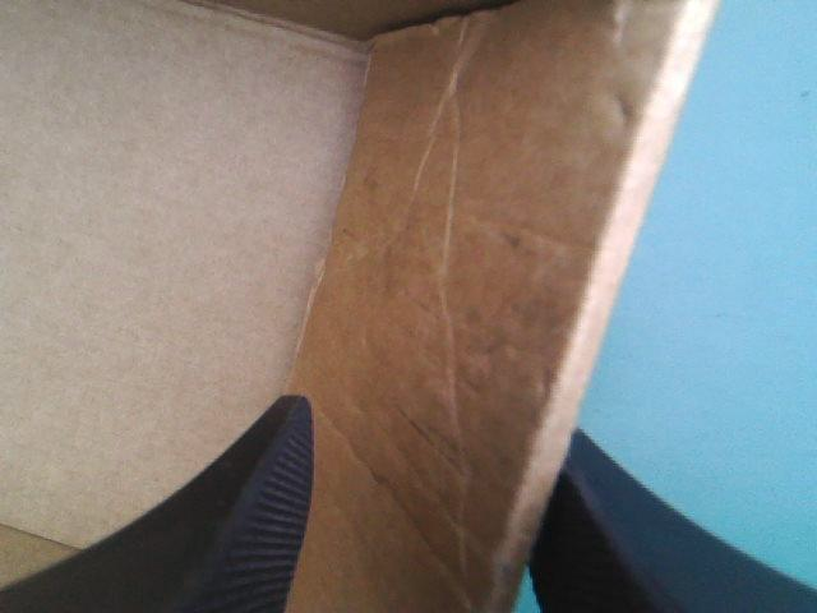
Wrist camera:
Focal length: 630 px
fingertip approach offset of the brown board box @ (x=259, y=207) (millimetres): 81
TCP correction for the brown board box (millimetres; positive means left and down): +46, -26
